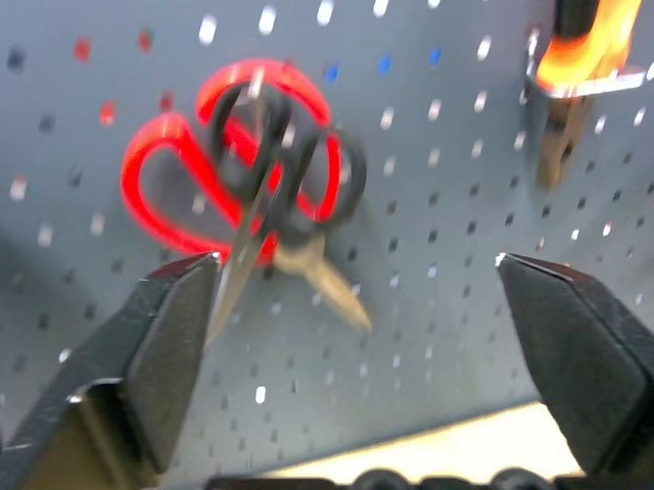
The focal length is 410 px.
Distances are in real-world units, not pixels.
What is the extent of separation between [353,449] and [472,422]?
100 mm

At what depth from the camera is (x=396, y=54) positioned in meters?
0.179

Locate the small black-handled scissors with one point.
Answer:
[272, 205]

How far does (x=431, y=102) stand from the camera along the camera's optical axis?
0.634 ft

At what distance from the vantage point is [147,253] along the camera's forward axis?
20.1cm

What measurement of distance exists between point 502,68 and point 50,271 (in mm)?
243

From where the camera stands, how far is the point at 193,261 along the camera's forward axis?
0.301 feet

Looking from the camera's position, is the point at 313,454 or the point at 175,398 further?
the point at 313,454

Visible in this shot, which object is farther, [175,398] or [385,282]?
[385,282]

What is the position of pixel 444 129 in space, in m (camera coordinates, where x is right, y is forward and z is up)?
(0.059, 0.201, 0.059)

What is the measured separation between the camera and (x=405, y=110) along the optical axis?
0.192 meters

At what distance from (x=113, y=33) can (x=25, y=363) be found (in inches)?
7.31

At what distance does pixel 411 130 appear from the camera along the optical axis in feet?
0.650

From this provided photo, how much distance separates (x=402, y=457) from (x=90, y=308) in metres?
0.244

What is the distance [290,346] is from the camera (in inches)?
10.26

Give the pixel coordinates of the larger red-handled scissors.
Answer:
[173,194]

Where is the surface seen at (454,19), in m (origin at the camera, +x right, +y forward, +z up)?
(0.056, 0.177, 0.101)

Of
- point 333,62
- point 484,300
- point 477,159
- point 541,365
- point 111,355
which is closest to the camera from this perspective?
point 111,355

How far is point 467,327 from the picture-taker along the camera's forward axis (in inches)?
11.13
